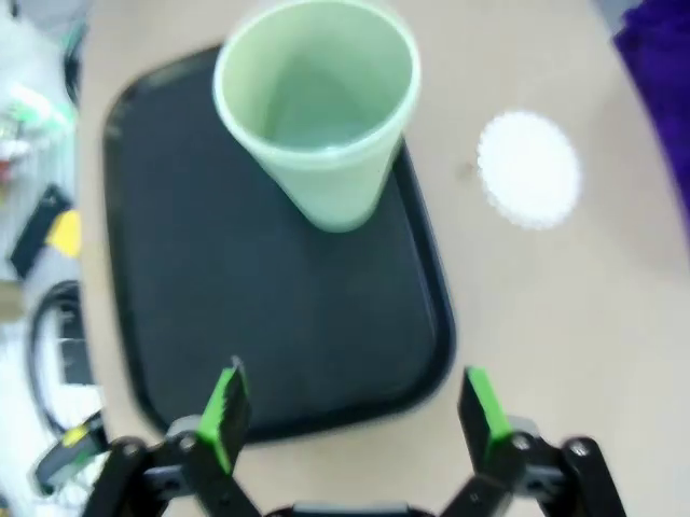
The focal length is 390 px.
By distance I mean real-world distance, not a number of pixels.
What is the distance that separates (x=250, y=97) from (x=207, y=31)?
0.745ft

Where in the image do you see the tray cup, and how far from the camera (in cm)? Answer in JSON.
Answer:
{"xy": [319, 107], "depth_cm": 24.2}

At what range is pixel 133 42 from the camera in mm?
329

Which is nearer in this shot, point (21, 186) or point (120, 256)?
point (120, 256)

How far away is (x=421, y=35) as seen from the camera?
31.5 centimetres

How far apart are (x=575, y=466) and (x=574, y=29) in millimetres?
427

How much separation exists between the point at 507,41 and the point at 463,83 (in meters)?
0.076

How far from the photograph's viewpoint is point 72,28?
1.523ft

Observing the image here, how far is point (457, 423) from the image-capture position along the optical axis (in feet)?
0.922

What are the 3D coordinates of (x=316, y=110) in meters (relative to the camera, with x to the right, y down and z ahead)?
(-0.023, -0.105, 0.246)

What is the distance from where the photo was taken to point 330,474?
0.914ft

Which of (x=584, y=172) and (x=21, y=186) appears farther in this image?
(x=21, y=186)

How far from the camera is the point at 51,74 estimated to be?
42.8cm

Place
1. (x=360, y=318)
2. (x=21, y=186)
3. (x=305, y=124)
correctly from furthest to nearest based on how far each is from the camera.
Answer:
(x=21, y=186)
(x=360, y=318)
(x=305, y=124)

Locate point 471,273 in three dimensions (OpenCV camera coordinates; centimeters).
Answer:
(9.4, 0.4, 29.4)

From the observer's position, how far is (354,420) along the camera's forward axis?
0.899ft

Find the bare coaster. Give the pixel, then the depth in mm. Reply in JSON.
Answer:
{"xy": [528, 168], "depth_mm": 300}

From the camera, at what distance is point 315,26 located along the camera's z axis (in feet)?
0.527

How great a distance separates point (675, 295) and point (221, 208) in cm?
42.2
